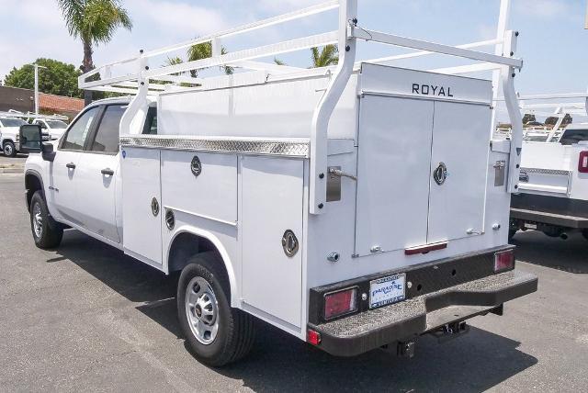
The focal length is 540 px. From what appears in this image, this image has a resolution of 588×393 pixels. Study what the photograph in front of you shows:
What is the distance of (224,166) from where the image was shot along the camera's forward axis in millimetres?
3607

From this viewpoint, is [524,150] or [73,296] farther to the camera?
[524,150]

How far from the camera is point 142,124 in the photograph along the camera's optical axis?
16.8 feet

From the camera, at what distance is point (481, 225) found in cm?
413

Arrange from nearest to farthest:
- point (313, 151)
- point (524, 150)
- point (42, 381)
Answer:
point (313, 151)
point (42, 381)
point (524, 150)

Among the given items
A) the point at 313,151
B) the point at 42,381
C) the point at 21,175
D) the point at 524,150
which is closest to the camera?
the point at 313,151

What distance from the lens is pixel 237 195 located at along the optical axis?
138 inches

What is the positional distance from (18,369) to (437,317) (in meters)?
3.02

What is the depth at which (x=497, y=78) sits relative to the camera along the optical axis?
7.26 m

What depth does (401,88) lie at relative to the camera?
3455mm

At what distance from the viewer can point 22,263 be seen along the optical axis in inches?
267

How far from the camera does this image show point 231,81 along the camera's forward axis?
4445mm

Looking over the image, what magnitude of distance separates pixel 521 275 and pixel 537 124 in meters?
14.2

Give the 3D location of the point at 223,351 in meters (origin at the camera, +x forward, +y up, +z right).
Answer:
(3.77, -1.09, -0.50)

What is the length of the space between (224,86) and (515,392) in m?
3.15

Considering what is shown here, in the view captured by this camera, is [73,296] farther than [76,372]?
Yes

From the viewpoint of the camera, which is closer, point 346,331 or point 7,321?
point 346,331

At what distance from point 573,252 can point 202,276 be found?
689cm

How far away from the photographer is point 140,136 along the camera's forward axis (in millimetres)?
4645

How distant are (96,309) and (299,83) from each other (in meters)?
3.07

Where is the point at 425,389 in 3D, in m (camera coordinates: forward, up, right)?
(3.75, -1.35, 0.92)

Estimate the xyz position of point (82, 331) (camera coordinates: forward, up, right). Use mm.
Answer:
(4637, -1174, -1834)

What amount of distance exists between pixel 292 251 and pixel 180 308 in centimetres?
154
